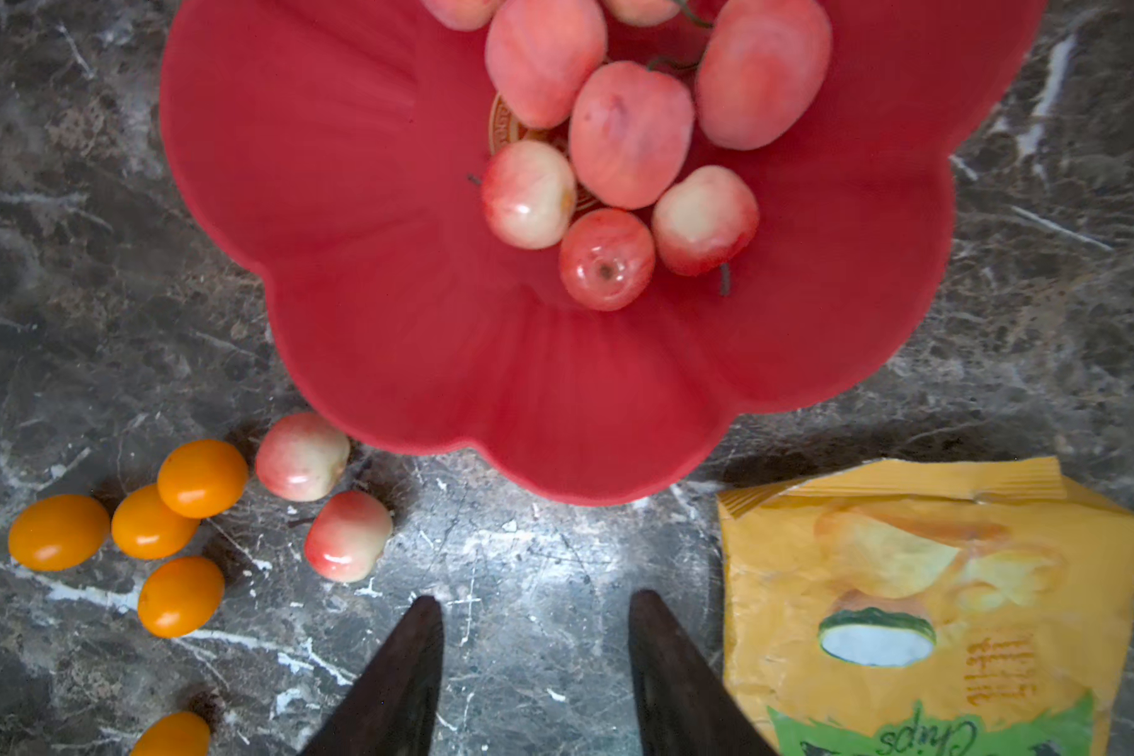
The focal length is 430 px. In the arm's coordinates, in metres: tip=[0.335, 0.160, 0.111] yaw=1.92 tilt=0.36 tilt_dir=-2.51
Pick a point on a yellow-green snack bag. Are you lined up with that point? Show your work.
Yellow-green snack bag: at (914, 589)
Going straight down, the gripper lands at: (561, 466)
Error right in the image ≈ 0.139 m
Error up in the image ≈ -0.034 m
Image right, in the arm's axes = (cos(yaw), sin(yaw)) = (cos(1.92), sin(1.92)) = (-0.342, 0.940)
Image up, in the arm's axes = (-sin(yaw), cos(yaw)) = (-0.940, -0.342)
Move = error right × image right + error up × image up = 0.139 × (-0.342, 0.940) + (-0.034) × (-0.940, -0.342) = (-0.016, 0.142) m
New position = tip + move = (0.335, 0.160) + (-0.016, 0.142) = (0.319, 0.302) m
Distance to move = √((-0.016)² + 0.142²) = 0.143 m
Lined up (within 0.02 m)? 0.143 ≥ 0.02, so no
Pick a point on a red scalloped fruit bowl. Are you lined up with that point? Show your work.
Red scalloped fruit bowl: at (391, 274)
Going straight down, the gripper lands at: (561, 466)
Error right in the image ≈ -0.067 m
Error up in the image ≈ 0.079 m
Image right, in the arm's axes = (cos(yaw), sin(yaw)) = (cos(1.92), sin(1.92)) = (-0.342, 0.940)
Image up, in the arm's axes = (-sin(yaw), cos(yaw)) = (-0.940, -0.342)
Move = error right × image right + error up × image up = -0.067 × (-0.342, 0.940) + 0.079 × (-0.940, -0.342) = (-0.051, -0.090) m
New position = tip + move = (0.335, 0.160) + (-0.051, -0.090) = (0.284, 0.070) m
Distance to move = √((-0.051)² + (-0.090)²) = 0.103 m
Lined up (within 0.02 m)? 0.103 ≥ 0.02, so no
